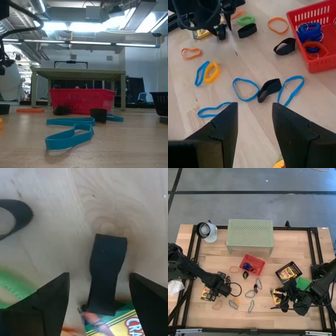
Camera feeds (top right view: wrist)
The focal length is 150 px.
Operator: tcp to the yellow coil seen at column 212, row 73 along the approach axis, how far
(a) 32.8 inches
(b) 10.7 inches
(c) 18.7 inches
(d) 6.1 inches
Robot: b
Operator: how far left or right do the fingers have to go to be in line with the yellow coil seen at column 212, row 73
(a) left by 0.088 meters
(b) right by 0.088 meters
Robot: a
